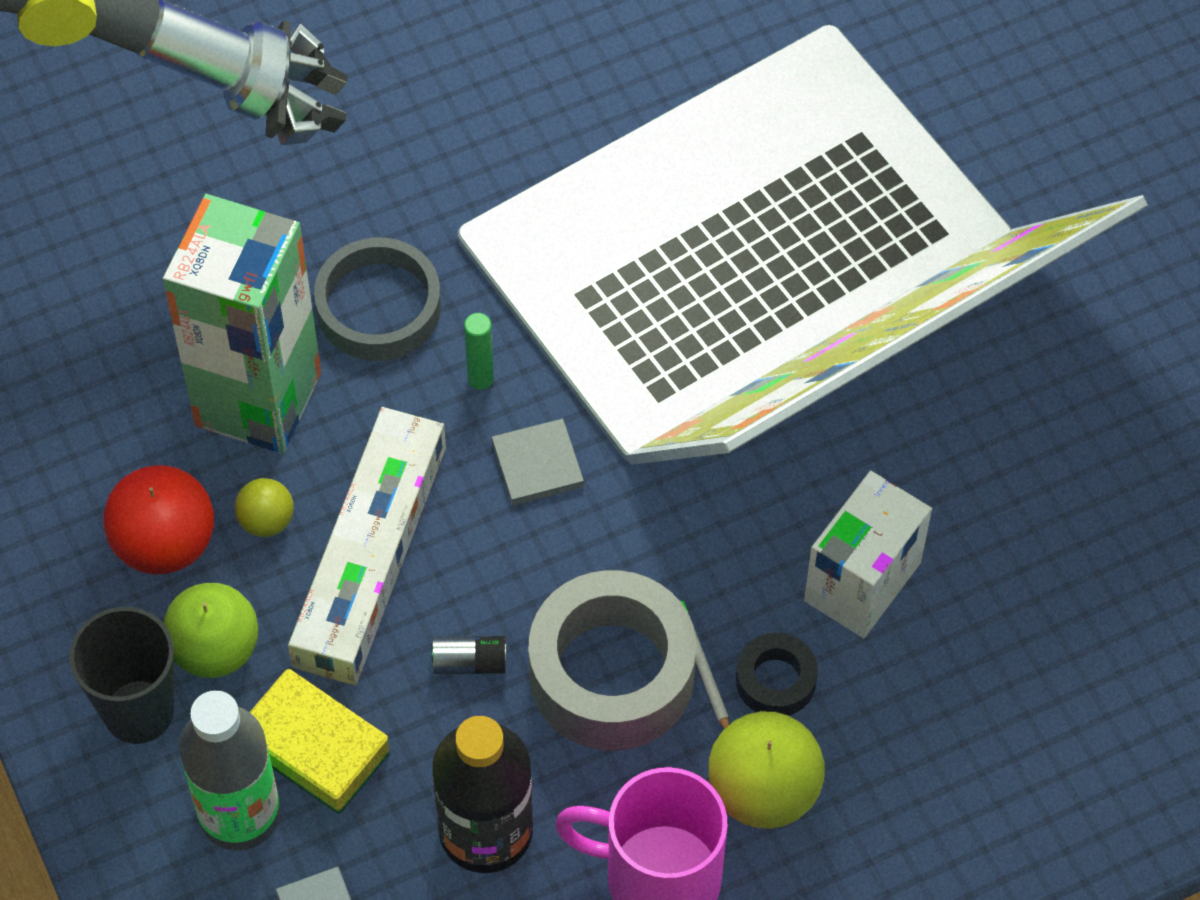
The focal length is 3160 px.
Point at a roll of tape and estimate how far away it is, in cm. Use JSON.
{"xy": [782, 652], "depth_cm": 219.1}
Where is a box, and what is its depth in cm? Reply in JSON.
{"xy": [867, 554], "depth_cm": 214.8}
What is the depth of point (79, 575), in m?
2.232
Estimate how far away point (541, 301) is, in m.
2.329
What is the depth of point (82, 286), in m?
2.348
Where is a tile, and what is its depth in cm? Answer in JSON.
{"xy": [537, 462], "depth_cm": 226.6}
